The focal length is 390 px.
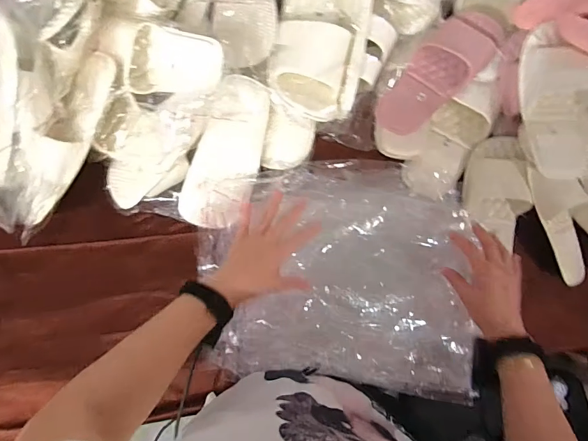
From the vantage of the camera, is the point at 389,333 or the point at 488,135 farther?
the point at 488,135

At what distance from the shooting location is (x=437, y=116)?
0.683 m

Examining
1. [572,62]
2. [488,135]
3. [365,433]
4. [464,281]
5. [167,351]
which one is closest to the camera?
[365,433]

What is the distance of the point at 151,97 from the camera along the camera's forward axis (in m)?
0.629

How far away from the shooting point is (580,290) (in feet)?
1.951

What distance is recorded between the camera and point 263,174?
627 millimetres

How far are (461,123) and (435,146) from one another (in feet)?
0.229

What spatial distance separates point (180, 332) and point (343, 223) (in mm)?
308

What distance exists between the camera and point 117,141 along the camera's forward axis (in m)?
0.621

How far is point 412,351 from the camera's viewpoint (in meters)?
0.561

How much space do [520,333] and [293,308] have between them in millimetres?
309

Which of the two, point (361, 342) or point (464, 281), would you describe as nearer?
point (464, 281)

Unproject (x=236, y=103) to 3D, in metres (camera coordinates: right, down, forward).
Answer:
(-0.084, -0.169, 0.605)

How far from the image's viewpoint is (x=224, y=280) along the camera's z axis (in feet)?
1.590

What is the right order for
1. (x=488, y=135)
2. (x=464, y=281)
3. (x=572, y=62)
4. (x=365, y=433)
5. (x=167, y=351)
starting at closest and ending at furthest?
(x=365, y=433), (x=167, y=351), (x=464, y=281), (x=572, y=62), (x=488, y=135)

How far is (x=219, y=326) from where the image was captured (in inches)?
19.40

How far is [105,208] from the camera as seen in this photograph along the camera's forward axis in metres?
0.657

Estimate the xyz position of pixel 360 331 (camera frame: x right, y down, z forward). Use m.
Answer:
(0.102, 0.170, 0.579)

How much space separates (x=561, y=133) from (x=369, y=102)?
0.292 metres

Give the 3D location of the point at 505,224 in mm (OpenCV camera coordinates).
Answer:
(352, 7, 637)

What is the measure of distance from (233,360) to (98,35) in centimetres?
51.1

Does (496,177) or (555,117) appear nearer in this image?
(555,117)

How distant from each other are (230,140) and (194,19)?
0.208m
